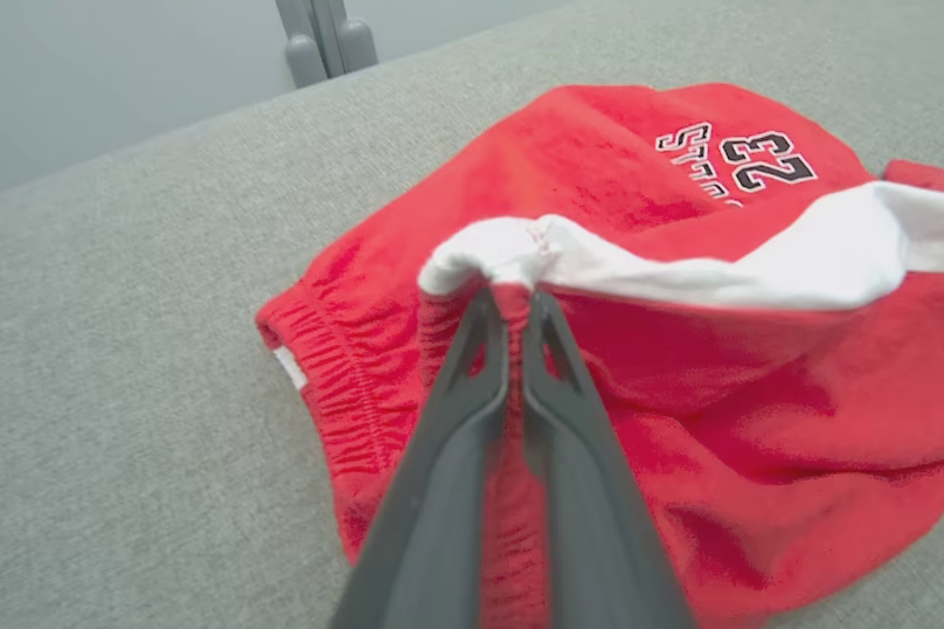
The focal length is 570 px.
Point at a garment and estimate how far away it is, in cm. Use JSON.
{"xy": [696, 240], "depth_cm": 17.3}
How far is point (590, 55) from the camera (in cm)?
36.6
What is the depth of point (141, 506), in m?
0.18
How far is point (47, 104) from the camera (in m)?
0.59
